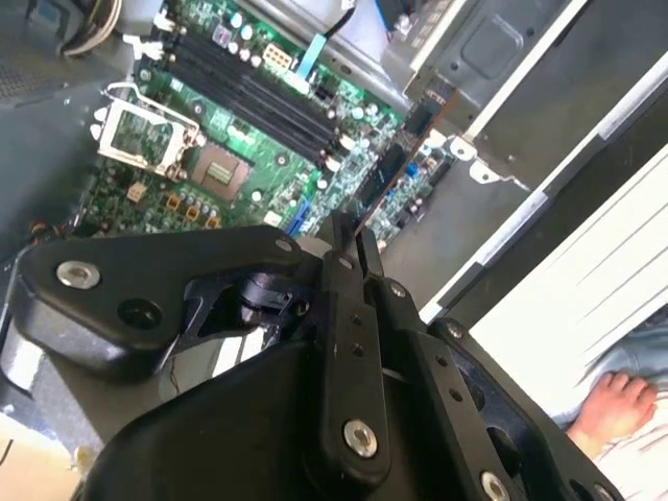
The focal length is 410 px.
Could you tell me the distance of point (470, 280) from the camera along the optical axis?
0.212 metres

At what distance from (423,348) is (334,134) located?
0.839ft

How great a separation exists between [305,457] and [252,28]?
0.981 ft

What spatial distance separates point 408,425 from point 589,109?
0.727ft

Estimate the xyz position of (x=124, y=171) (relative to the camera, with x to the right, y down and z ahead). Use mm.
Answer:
(-175, -66, 344)

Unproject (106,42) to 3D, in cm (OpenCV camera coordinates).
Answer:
(-16.8, -15.5, 30.4)

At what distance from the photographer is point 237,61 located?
296mm

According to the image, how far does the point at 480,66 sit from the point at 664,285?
386 millimetres

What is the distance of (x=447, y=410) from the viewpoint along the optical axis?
7.5cm

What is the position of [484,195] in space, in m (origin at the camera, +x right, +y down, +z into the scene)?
(0.102, -0.037, 0.278)

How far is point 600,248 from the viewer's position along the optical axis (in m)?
0.397

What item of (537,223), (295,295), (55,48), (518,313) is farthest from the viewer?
(518,313)

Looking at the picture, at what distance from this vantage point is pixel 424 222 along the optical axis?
1.108ft

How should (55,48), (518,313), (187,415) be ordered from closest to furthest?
(187,415), (55,48), (518,313)

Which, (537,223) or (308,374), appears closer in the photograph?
(308,374)

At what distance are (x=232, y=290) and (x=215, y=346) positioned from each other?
0.293m

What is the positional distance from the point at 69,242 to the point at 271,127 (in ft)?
0.862

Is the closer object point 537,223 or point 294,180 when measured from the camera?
point 537,223

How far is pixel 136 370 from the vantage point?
6.6 cm

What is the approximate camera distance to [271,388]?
0.073m

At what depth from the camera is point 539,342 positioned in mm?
461

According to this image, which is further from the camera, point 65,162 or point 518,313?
point 518,313

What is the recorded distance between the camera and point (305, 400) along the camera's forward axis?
74 millimetres
